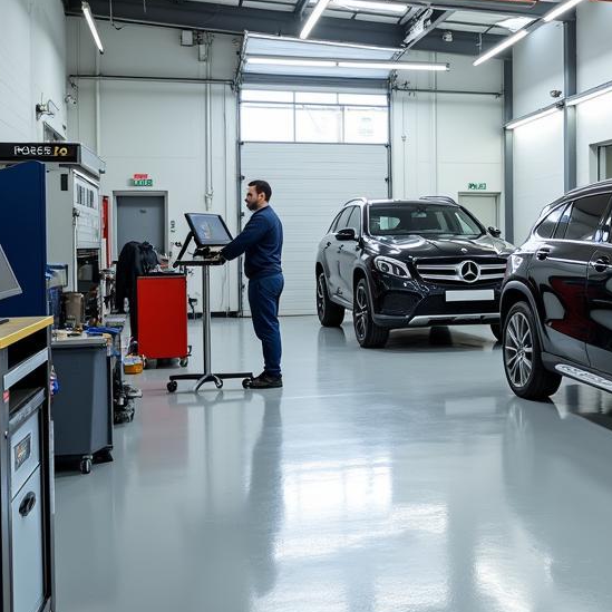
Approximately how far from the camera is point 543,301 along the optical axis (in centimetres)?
543

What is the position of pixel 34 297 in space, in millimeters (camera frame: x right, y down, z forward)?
(-1138, -41, 3754)

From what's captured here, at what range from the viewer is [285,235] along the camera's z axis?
1563 cm

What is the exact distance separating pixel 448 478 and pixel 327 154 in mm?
12036

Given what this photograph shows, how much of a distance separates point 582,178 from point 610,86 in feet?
5.53

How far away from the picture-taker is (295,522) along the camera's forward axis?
11.8ft

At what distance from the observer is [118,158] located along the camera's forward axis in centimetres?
1519

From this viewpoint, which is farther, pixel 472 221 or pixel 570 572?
pixel 472 221

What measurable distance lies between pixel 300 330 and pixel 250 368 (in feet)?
12.2

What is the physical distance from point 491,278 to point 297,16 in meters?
7.64

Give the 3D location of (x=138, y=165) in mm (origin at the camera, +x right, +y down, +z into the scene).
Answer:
(-2882, -2465, 15186)

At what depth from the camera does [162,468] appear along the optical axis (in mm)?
4573

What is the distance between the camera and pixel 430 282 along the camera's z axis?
8282mm

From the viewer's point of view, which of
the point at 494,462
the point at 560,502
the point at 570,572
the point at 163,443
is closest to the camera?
the point at 570,572

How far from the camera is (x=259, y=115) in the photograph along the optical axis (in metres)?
15.4

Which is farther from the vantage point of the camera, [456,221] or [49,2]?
[49,2]

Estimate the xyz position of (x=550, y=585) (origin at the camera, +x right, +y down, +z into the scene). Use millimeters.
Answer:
(816, 936, 2779)

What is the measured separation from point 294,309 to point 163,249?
8.36 feet

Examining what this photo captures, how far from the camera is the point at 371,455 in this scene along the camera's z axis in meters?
4.67

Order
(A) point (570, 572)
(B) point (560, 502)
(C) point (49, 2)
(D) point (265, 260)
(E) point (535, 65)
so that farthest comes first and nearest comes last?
(E) point (535, 65) → (C) point (49, 2) → (D) point (265, 260) → (B) point (560, 502) → (A) point (570, 572)

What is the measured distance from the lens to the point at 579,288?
194 inches

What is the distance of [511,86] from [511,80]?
0.11 metres
